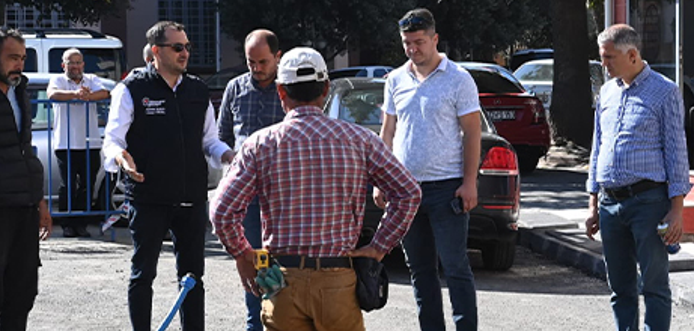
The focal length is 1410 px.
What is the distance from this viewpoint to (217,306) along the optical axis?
933 centimetres

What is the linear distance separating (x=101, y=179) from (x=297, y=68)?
8696 millimetres

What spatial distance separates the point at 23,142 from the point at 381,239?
239cm

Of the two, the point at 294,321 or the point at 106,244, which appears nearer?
the point at 294,321

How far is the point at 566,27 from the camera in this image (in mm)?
21571

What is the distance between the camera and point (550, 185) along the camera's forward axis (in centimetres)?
1785

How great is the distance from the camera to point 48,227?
23.3 ft

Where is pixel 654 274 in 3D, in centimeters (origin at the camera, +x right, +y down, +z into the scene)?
(152, 54, 692)

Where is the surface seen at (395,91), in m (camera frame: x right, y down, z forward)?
(0.26, -0.39, 7.46)

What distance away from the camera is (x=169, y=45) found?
7.26m

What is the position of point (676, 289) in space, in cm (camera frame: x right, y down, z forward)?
(232, 87, 985)

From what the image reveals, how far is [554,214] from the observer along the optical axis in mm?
14252

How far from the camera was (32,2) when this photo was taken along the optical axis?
30678 mm

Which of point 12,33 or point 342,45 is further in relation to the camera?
point 342,45

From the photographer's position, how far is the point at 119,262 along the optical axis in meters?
11.5

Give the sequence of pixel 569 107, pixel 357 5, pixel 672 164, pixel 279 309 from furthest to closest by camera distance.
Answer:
pixel 357 5, pixel 569 107, pixel 672 164, pixel 279 309

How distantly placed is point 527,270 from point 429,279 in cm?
413

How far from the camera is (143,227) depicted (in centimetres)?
720

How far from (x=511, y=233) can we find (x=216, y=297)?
2.42 metres

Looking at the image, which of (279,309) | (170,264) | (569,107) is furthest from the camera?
(569,107)

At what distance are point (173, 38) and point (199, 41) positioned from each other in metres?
32.8

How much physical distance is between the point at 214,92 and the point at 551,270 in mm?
17016
